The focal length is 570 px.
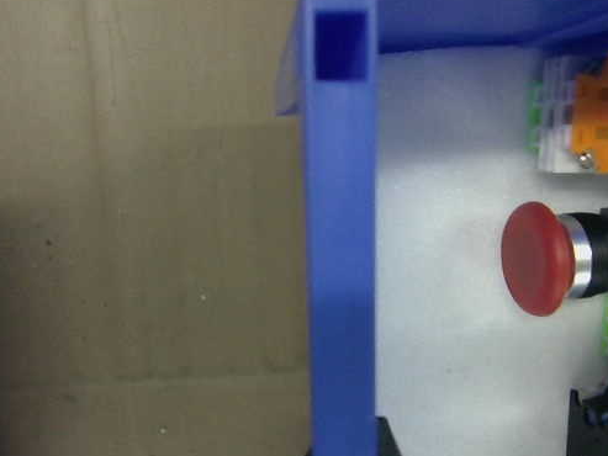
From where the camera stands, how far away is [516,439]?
284mm

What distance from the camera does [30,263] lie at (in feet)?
0.929

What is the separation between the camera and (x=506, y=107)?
0.255 metres

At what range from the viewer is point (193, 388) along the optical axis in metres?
0.297

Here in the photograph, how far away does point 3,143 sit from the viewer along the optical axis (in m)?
0.275

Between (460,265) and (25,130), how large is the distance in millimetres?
216

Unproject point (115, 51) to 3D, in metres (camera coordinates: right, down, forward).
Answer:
(-0.089, -0.083, 0.272)

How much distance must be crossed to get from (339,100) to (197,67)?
201mm

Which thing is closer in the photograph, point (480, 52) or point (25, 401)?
point (480, 52)

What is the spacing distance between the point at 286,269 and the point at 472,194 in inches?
3.87

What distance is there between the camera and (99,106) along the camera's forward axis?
0.275 m

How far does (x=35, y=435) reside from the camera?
29.5cm

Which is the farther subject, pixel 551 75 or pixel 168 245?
pixel 168 245

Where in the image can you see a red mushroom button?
(543, 259)

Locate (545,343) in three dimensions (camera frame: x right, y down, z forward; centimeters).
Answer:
(11.9, 5.7, 27.6)

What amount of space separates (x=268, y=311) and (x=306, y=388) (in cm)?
4.7

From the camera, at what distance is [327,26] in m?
0.090
